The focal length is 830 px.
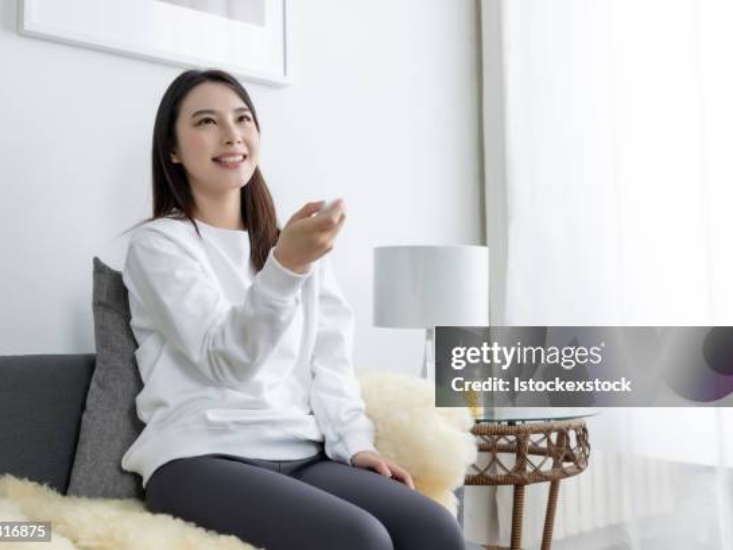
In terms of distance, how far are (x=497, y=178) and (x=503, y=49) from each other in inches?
16.3

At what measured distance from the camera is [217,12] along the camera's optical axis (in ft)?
6.68

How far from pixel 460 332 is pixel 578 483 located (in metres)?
0.58

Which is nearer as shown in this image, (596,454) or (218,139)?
(218,139)

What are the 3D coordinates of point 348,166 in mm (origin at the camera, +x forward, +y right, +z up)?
(2398, -52, 313)

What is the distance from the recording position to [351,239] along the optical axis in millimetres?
2392

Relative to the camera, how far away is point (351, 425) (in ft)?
4.88

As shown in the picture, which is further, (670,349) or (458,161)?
(458,161)

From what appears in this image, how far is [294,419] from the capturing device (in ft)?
4.59

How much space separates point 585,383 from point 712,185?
68cm

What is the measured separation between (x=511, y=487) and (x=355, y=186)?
1085 mm

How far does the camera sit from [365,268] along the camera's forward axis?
2.42m

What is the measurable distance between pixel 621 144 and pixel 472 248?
611mm

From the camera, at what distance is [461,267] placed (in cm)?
212

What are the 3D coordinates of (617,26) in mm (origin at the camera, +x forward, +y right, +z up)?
(2403, 724, 717)

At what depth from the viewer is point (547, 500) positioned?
2433mm

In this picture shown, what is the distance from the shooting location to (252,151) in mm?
1598

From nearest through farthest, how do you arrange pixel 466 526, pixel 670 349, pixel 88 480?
1. pixel 88 480
2. pixel 670 349
3. pixel 466 526

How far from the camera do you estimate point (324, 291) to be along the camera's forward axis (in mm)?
1606

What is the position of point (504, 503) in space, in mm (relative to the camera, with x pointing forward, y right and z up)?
(2681, 445, -735)

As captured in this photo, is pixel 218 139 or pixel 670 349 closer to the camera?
pixel 218 139

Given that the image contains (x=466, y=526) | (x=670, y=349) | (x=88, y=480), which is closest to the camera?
(x=88, y=480)

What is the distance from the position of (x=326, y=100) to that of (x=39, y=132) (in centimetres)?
84
